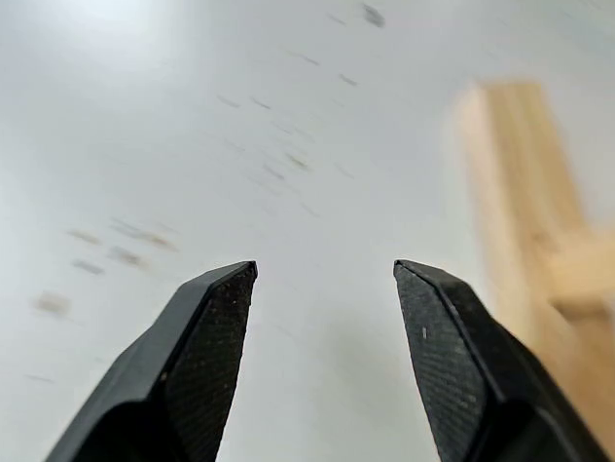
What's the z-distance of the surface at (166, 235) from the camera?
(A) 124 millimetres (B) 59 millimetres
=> (A)
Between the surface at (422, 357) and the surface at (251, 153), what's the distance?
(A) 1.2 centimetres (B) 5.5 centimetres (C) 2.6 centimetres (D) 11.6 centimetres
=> (D)
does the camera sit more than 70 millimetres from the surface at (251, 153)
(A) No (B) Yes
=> (B)
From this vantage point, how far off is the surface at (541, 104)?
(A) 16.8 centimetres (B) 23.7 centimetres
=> (A)
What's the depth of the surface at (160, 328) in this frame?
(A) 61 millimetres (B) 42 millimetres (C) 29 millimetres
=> (A)
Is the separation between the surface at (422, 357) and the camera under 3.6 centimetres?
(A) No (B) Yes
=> (A)
